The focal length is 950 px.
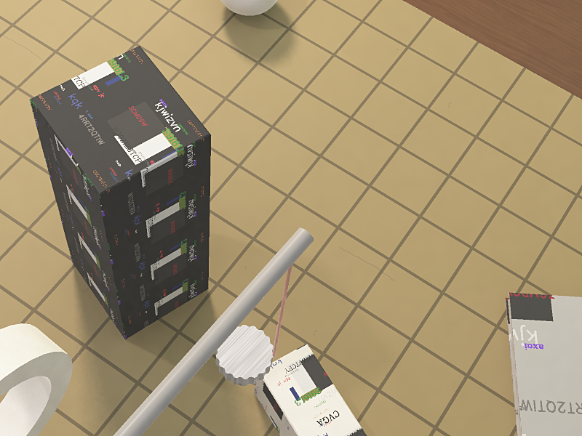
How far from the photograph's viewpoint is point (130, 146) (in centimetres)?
50.2

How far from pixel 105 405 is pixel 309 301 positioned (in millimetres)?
159

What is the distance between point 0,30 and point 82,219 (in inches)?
11.52

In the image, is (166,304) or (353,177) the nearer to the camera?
(166,304)

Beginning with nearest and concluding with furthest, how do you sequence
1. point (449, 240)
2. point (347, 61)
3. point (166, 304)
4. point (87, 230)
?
point (87, 230)
point (166, 304)
point (449, 240)
point (347, 61)

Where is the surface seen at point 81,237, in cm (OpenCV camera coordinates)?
(-13.1, 1.2, 59.5)

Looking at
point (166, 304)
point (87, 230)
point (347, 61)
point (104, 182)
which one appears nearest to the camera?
point (104, 182)

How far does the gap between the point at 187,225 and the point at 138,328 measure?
114mm

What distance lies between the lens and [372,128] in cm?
76.3

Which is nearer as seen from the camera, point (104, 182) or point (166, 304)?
point (104, 182)

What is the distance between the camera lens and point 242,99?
0.766 m

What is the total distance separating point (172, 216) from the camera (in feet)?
1.827

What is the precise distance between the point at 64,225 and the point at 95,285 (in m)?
0.048

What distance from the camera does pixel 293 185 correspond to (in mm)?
731

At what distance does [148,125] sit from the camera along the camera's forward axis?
509 millimetres

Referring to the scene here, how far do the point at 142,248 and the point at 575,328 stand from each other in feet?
1.044

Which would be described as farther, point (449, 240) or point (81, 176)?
point (449, 240)

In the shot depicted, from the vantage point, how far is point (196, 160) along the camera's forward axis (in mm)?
522

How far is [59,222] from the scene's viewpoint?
69.9cm

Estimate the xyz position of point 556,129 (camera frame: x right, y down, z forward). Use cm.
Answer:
(21.7, -7.2, 77.7)

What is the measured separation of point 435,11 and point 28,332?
1508 mm

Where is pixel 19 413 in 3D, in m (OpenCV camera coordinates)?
(-0.153, 0.110, 0.535)

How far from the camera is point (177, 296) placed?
25.84 inches
